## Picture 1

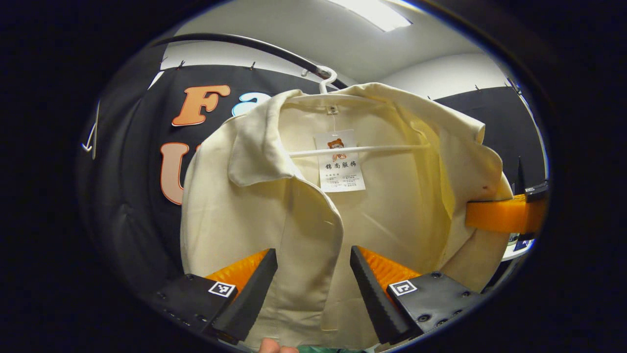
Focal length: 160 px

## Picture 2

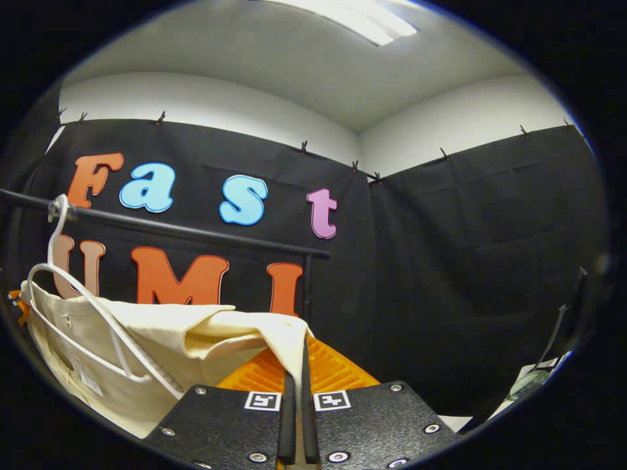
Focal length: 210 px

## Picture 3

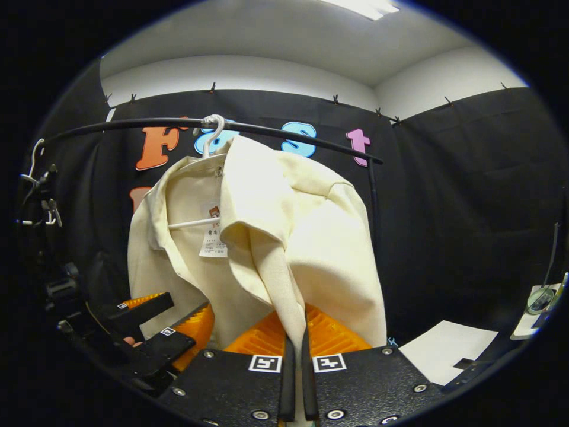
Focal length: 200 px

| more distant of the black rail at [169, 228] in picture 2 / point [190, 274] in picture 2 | point [190, 274] in picture 2 |
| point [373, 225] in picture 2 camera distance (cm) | 125 |
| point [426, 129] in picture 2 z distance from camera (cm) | 167 |
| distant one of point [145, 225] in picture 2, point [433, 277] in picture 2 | point [433, 277] in picture 2 |
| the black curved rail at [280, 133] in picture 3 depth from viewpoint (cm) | 32 |
